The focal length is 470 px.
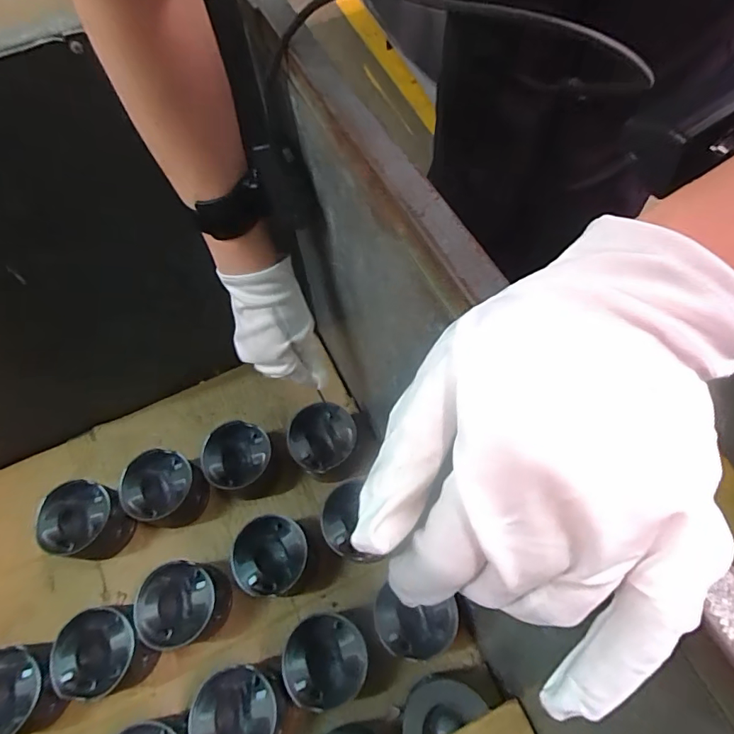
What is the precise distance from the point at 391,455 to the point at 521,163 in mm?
392

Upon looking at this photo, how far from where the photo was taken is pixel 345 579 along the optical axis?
0.588 metres

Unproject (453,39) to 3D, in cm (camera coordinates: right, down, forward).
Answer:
(7.9, -30.1, 43.2)

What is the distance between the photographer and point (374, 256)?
304 mm

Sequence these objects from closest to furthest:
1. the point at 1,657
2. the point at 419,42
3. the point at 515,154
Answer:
the point at 515,154 → the point at 1,657 → the point at 419,42

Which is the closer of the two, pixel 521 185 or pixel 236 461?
pixel 521 185

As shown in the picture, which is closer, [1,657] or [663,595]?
[663,595]

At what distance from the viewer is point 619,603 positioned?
14.6cm

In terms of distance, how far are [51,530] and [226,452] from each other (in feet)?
0.697

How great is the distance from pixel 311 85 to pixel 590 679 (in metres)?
0.322

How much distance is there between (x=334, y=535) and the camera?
53.9 centimetres

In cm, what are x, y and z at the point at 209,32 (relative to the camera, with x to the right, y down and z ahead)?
(-10.7, -22.7, 31.9)

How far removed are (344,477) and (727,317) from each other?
540mm

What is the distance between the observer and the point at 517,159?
44.7cm

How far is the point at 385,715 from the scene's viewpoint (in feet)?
1.662

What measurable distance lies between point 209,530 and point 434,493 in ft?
1.781

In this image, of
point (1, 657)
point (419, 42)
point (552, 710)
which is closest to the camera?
point (552, 710)

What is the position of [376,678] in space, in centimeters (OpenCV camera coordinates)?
(1.1, 34.3, 51.8)

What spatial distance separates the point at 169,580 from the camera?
1.784 ft

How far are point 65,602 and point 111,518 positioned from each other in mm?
133

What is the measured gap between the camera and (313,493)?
0.633 meters

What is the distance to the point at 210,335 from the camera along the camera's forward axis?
2.211 feet

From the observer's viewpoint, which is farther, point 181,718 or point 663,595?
point 181,718
